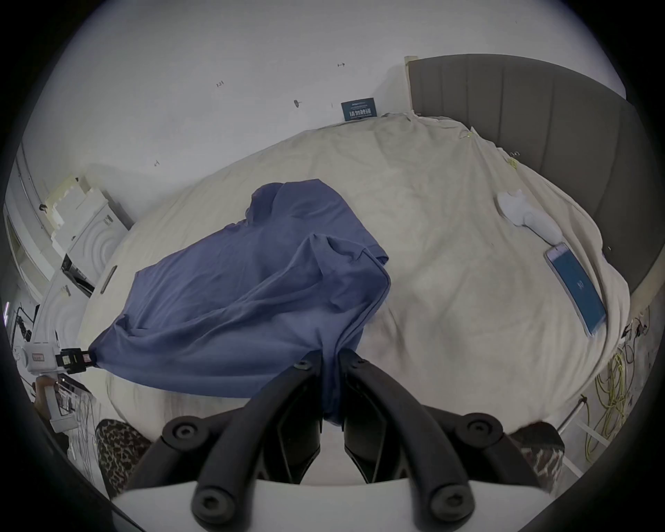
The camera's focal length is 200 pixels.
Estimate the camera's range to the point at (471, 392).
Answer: 13.7 centimetres
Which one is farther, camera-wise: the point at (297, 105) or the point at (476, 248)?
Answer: the point at (297, 105)
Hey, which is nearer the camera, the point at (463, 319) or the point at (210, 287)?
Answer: the point at (463, 319)
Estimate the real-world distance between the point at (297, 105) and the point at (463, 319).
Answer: 113.8 centimetres
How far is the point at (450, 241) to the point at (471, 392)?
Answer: 19.3 centimetres
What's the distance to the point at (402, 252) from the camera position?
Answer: 25.5 centimetres
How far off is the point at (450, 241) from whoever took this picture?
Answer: 24.2 centimetres
